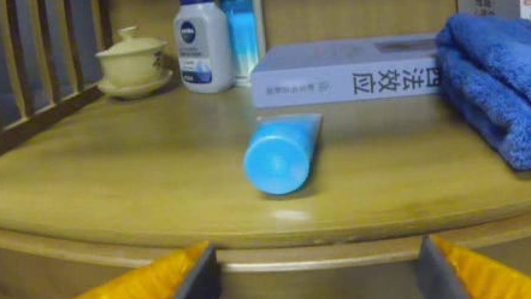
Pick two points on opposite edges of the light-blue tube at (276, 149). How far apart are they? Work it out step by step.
True size ≈ 3.0 cm
Edge pixels: (248, 143), (312, 158)
Size in the image = sqrt((312 - 248)^2 + (158 - 143)^2) = 66 px
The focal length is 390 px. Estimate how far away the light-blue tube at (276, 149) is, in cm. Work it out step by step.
Distance = focal length * true size / size in the image = 390 * 3.0 / 66 = 17.7 cm
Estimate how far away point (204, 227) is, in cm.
16.3
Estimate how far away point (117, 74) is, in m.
0.39
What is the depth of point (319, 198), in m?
0.18
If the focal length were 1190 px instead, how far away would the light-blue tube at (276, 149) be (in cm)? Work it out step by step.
Distance = focal length * true size / size in the image = 1190 * 3.0 / 66 = 54.1 cm
